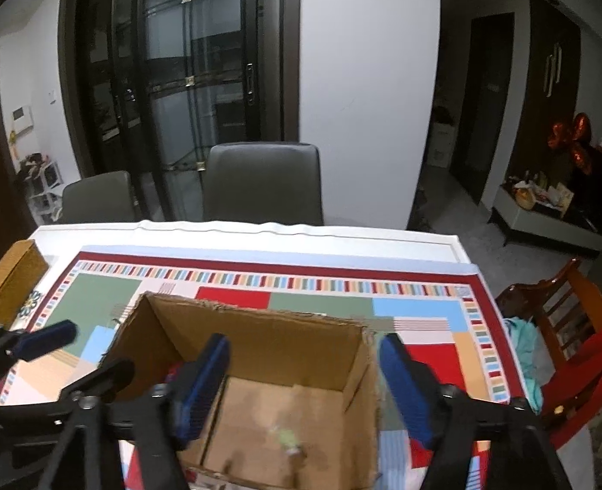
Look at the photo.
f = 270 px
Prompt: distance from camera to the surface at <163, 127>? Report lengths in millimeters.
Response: approximately 1298 millimeters

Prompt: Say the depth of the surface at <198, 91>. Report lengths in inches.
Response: approximately 45.7 inches

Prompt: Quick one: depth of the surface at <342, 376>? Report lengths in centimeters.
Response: approximately 27.3 centimeters

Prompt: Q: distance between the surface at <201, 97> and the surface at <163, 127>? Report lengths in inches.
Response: approximately 12.3 inches

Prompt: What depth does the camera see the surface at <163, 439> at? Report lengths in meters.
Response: approximately 0.058 meters

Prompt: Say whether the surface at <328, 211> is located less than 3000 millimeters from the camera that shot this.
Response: yep

